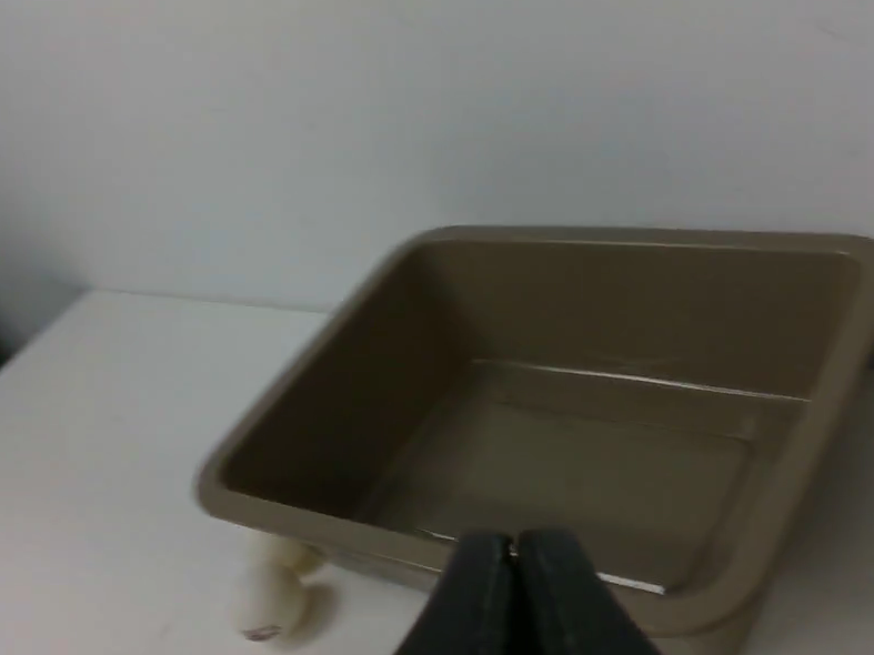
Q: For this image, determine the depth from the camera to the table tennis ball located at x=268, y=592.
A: approx. 520mm
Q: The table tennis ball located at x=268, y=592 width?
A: approx. 41mm
